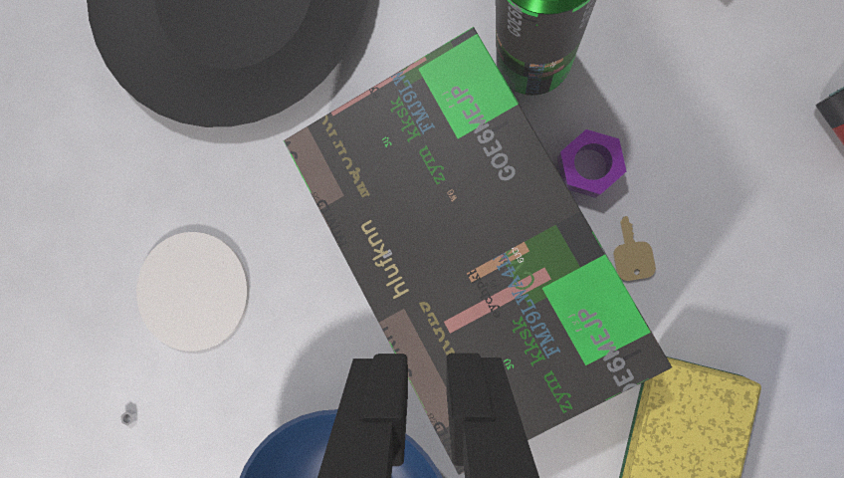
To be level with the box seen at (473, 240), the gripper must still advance 18 centimeters.
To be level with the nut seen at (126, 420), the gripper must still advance 24 centimeters.
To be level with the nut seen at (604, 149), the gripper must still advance 23 centimeters.
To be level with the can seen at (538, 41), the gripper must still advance 17 centimeters.
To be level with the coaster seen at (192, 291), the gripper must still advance 26 centimeters.
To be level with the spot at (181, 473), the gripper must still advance 23 centimeters.
